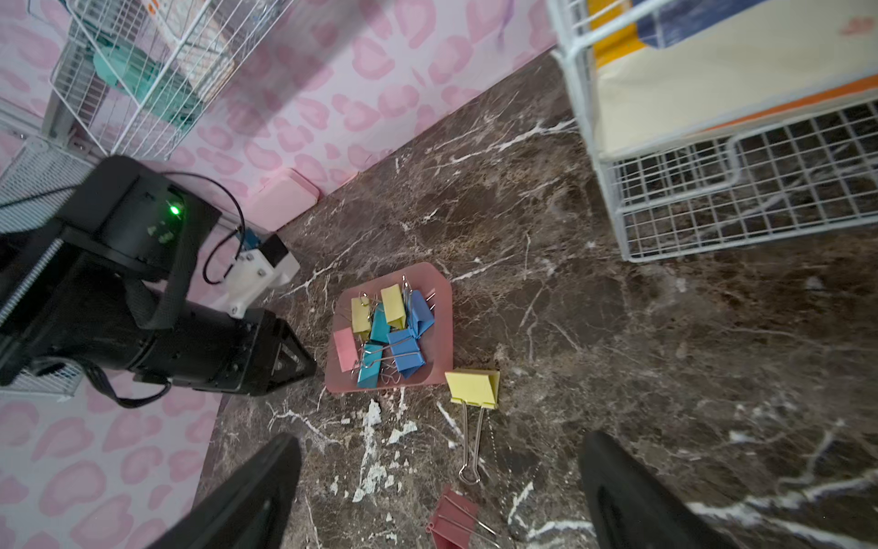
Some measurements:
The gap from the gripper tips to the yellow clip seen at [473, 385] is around 21cm.
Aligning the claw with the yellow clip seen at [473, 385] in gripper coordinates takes 4cm to the right and 14cm down.
